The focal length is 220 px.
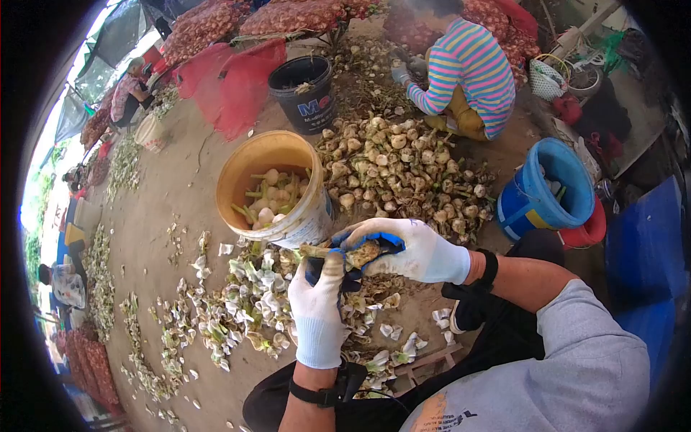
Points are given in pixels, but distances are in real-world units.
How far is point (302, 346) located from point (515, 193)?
2.905 ft

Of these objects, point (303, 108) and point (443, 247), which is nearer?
point (443, 247)

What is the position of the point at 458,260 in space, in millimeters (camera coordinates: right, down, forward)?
(125, 50, 266)

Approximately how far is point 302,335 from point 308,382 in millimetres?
68

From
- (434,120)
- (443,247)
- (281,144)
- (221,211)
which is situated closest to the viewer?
(443,247)

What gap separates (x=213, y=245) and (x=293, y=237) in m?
0.594

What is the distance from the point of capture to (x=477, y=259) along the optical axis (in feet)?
0.880

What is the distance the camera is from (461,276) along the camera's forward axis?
0.878ft

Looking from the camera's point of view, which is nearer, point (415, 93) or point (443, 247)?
point (443, 247)

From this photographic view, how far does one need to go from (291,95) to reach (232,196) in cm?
46.8

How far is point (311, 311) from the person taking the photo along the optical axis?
244 millimetres

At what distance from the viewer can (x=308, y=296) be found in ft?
0.837

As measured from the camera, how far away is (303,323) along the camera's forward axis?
0.790ft

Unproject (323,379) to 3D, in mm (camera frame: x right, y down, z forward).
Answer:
(-49, 200, 227)

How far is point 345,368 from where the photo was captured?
273 millimetres

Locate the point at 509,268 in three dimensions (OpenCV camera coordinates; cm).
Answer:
(20.8, 6.6, 26.0)

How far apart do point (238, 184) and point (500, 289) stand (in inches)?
29.34

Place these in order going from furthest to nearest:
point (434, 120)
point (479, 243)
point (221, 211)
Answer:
point (434, 120) → point (479, 243) → point (221, 211)

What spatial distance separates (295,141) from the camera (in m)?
0.621

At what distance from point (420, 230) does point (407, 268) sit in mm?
49

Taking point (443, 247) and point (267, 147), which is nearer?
point (443, 247)

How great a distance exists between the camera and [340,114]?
1051 millimetres

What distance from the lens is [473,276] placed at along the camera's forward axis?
0.871 ft
